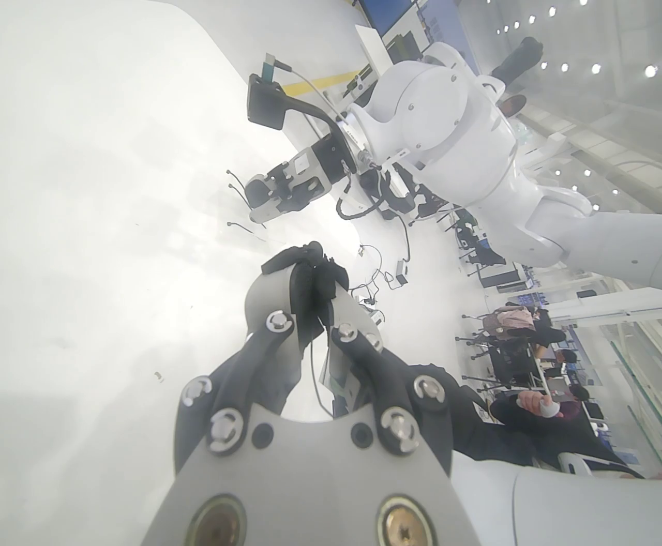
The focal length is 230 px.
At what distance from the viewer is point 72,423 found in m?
0.19

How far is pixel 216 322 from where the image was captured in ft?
0.98

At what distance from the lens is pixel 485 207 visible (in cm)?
31.4

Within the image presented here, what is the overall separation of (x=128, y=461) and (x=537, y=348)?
4.06 metres

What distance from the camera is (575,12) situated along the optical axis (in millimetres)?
3736

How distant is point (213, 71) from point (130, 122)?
0.776 feet

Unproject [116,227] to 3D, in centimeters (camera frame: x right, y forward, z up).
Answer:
(-22.1, 25.3, 4.8)

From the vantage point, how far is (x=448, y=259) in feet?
13.13

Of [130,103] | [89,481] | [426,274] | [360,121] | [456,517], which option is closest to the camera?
[456,517]

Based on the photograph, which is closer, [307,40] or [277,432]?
[277,432]

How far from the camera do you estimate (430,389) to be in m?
0.07

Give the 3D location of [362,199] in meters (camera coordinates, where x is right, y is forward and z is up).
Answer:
(0.446, 2.313, 0.723)

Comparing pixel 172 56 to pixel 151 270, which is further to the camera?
pixel 172 56

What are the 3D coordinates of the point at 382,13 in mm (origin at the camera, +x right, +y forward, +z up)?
(1093, 3902, 4360)

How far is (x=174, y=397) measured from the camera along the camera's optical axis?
0.24m

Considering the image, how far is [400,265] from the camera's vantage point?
255.7 cm

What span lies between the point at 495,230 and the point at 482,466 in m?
0.30

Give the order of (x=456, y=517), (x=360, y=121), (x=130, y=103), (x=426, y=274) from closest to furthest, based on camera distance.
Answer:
(x=456, y=517) → (x=360, y=121) → (x=130, y=103) → (x=426, y=274)

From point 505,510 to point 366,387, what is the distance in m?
0.29

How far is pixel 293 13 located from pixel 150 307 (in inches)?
138.92

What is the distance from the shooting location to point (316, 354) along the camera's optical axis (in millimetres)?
404

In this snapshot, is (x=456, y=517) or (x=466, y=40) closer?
(x=456, y=517)

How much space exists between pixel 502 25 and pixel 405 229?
5065mm
